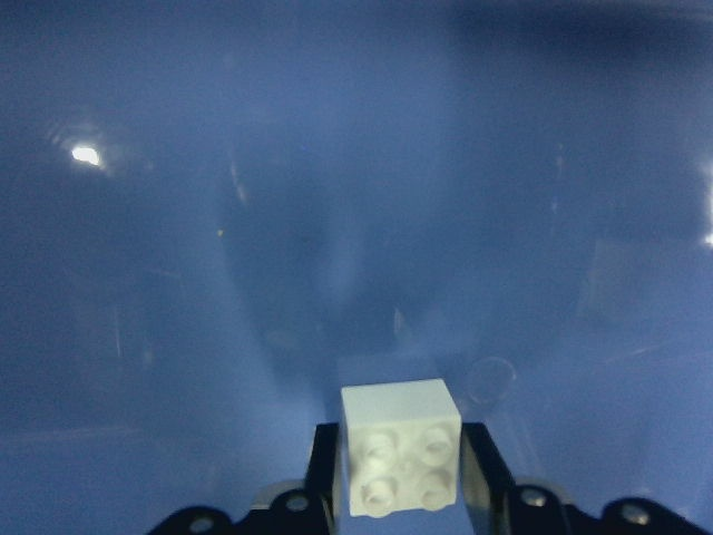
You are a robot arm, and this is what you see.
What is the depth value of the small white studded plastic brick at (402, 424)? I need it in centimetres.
14
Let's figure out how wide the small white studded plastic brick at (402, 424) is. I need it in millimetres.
30
